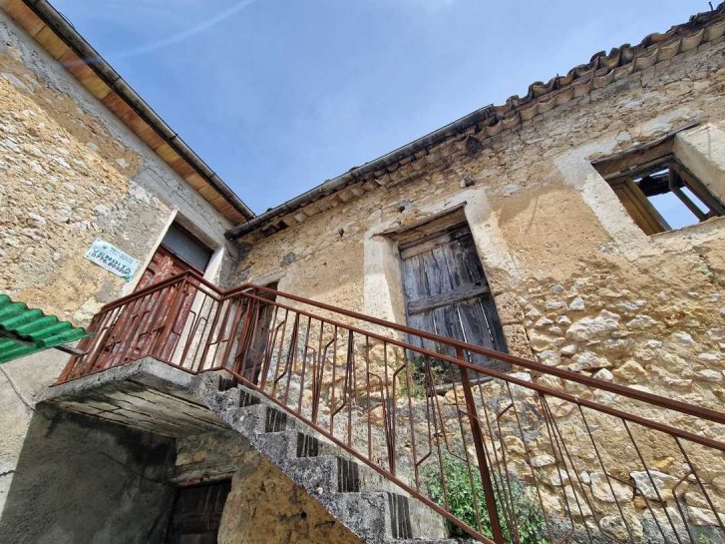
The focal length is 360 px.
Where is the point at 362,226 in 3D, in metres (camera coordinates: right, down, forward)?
(0.00, -0.68, 5.36)

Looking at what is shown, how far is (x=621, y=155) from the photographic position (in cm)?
392

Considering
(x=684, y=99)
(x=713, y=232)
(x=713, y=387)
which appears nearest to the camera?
(x=713, y=387)

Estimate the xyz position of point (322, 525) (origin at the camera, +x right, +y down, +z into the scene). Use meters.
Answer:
(-0.35, 2.19, 3.11)

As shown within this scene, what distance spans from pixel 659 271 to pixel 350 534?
11.2 ft

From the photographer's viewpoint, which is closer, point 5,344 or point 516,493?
point 516,493

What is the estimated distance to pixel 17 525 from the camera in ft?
10.0

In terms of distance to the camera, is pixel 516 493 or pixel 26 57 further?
pixel 26 57

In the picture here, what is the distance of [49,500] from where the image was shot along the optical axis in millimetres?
3283

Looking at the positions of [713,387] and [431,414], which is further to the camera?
[431,414]

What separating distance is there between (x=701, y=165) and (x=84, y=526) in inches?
271

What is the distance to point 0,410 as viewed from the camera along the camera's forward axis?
3234 mm

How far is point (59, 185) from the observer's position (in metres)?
4.41

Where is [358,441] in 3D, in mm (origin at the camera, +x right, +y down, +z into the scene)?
(-39, 1564, 3320)

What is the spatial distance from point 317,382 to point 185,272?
1650mm

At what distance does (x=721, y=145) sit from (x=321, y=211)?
484 cm

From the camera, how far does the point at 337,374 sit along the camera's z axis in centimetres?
414

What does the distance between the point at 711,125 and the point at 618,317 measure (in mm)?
2283

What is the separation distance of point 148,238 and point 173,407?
9.09 feet

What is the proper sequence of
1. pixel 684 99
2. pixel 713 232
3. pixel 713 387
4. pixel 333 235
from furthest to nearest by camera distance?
pixel 333 235 → pixel 684 99 → pixel 713 232 → pixel 713 387

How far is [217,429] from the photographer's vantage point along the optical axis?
13.4 feet

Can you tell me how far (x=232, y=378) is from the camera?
3.21 meters

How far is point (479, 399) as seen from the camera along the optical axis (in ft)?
10.7
